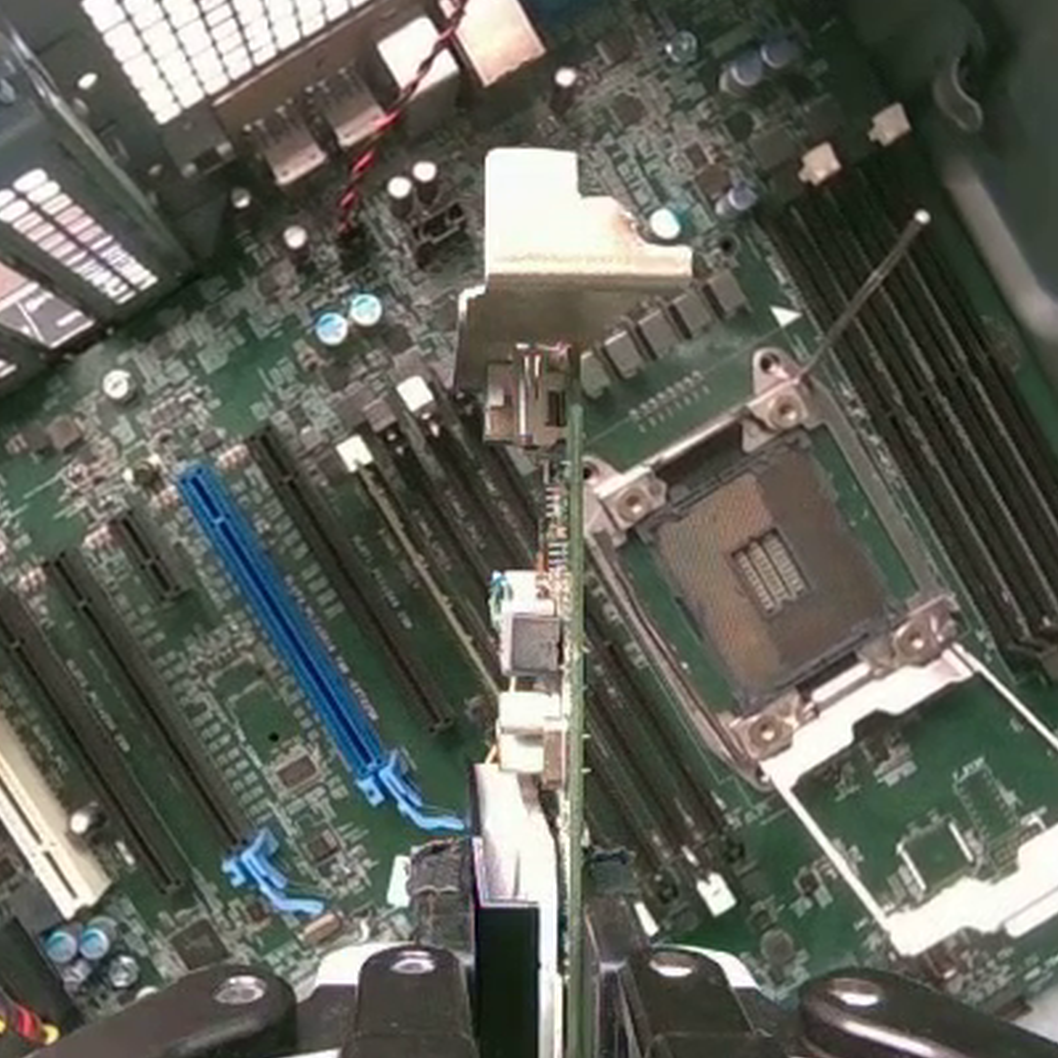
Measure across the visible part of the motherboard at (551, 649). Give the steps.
Actual size ≈ 30.4 cm
Edges: (56, 964), (1023, 350)
Size in the image = √((1023 − 56)² + (964 − 350)²) = 1145 px
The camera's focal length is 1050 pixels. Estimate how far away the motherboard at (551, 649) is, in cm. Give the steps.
Depth = focal length × actual size ÷ size in the image = 1050 × 30.4 ÷ 1145 = 27.9 cm
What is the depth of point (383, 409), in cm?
25.6
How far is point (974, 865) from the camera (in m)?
0.286
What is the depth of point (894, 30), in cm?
26.0
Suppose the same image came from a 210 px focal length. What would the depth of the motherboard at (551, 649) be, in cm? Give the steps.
Depth = focal length × actual size ÷ size in the image = 210 × 30.4 ÷ 1145 = 5.6 cm
